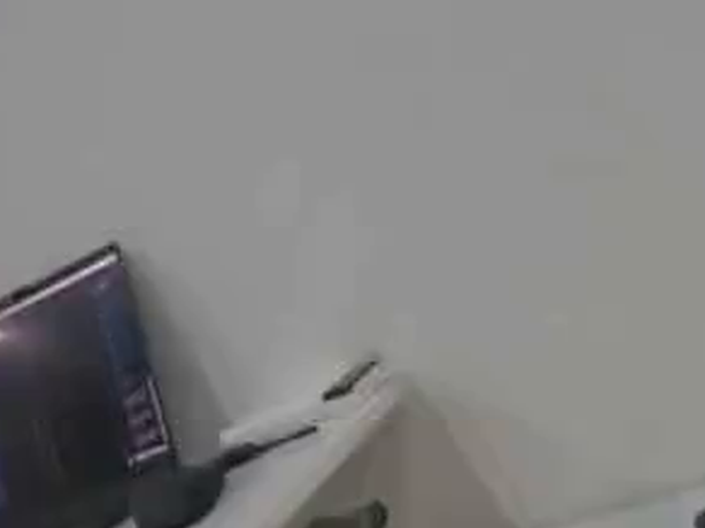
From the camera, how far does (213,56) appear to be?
839mm

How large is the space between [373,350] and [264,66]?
299 mm

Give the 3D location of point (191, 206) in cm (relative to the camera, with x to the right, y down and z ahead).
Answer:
(-16.1, -5.8, 88.6)

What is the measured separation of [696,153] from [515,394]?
11.52 inches

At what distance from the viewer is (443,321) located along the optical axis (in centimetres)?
80.1

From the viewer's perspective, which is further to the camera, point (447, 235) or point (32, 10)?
point (32, 10)

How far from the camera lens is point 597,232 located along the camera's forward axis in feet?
2.36

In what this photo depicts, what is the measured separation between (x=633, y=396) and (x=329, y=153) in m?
0.38

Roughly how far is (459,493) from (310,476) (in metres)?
0.26

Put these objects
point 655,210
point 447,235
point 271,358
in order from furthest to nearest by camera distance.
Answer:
point 271,358 > point 447,235 > point 655,210

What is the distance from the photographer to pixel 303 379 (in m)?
0.88

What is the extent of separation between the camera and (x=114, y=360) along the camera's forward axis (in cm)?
91.2

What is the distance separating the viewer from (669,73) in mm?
666

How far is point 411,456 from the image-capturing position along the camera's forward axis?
2.747 feet

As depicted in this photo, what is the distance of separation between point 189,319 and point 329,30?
1.136 feet

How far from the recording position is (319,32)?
791mm

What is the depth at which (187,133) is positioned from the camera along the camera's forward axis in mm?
869

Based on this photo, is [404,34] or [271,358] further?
[271,358]

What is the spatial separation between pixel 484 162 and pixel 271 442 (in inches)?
12.94

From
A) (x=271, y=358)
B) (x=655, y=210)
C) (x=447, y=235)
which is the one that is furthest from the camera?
(x=271, y=358)

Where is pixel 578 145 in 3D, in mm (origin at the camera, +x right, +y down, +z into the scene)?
(205, -108, 712)

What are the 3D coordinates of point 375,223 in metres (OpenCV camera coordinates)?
(0.025, -0.040, 0.809)

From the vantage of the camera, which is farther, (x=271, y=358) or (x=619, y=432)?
(x=271, y=358)
